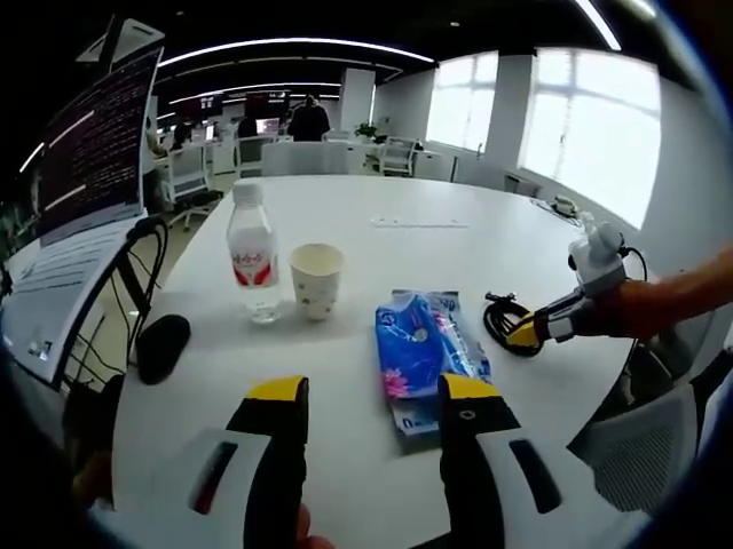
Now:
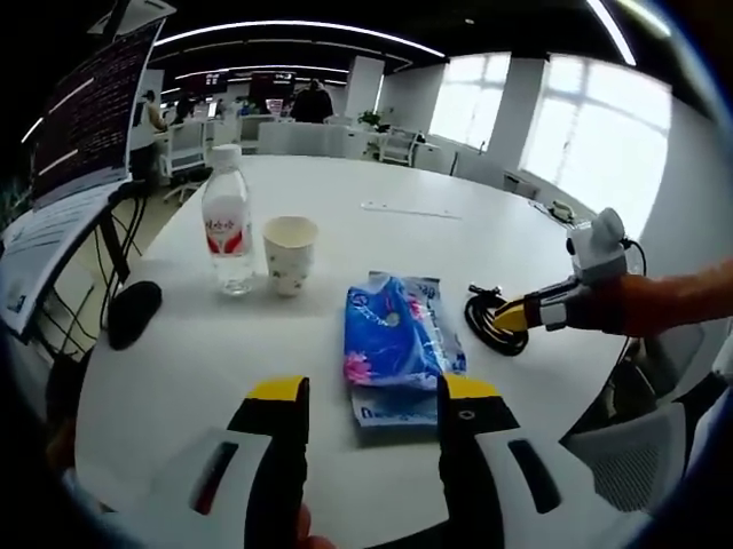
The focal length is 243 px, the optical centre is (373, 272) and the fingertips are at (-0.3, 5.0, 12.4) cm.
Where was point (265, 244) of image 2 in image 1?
[292, 272]
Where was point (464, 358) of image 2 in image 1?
[488, 364]
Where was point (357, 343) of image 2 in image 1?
[392, 360]
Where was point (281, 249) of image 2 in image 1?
[309, 278]
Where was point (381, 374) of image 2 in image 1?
[417, 387]
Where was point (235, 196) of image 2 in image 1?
[259, 228]
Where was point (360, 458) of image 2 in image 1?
[400, 464]
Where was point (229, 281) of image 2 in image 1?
[257, 310]
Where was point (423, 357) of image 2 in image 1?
[453, 367]
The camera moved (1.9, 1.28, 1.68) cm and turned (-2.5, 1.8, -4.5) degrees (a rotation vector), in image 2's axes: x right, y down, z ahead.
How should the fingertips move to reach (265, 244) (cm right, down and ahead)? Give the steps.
In image 1: (292, 272)
Lens distortion: too large to triangulate
Depth: about 24.3 cm
Right of the camera: about -11.7 cm
Down from the camera: about -3.0 cm
From the fingertips = (right, down, depth) - fingertips = (-11.7, -3.0, 24.3) - (-0.3, 5.0, 12.4) = (-11.4, -8.0, 11.9) cm
Would closing now pinch that exact spot? no
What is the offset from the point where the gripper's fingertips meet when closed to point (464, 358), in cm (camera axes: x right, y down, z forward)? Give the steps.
In image 1: (488, 364)
Lens distortion: too large to triangulate
Depth: about 24.9 cm
Right of the camera: about 10.3 cm
Down from the camera: about 9.8 cm
From the fingertips = (right, down, depth) - fingertips = (10.3, 9.8, 24.9) - (-0.3, 5.0, 12.4) = (10.6, 4.8, 12.5) cm
Would closing now pinch that exact spot? no
